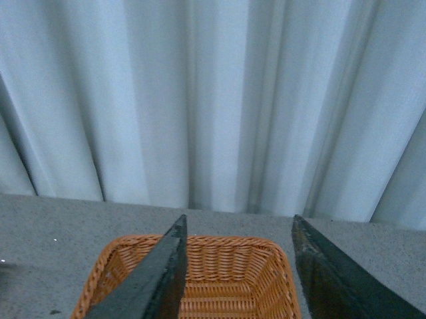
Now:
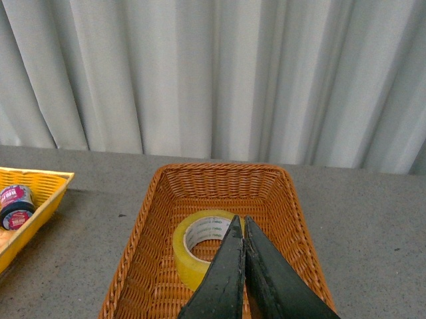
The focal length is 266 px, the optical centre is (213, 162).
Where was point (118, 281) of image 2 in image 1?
out of view
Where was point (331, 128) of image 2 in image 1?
[339, 175]
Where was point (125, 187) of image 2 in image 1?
[69, 258]
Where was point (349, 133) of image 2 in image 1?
[363, 183]
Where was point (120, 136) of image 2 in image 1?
[70, 182]
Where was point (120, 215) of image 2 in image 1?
[52, 312]
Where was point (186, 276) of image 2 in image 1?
out of view
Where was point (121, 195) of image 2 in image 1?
[61, 272]
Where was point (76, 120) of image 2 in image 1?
[14, 161]
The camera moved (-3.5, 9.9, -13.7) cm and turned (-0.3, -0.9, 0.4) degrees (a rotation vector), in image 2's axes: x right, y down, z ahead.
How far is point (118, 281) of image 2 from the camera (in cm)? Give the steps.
Match in image 1: out of view, so can't triangulate
Estimated depth ≈ 30.3 cm
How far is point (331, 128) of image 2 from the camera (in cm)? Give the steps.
Match in image 1: (339, 175)
Lens distortion: small
Without the rotation = (339, 175) rotated by (0.3, 0.9, -0.4) degrees = (344, 173)
Disparity in y = 173 − 128 = 45 px
Pixels from centre = 173 − 162 = 11 px
Depth = (focal length × move down − pixels from centre × move ahead) / disparity = (266 × 9.9 − 11 × (-13.7)) / 45 = (2633.4 − (-150.7)) / 45 = 2784.1 / 45 = 61.9 cm
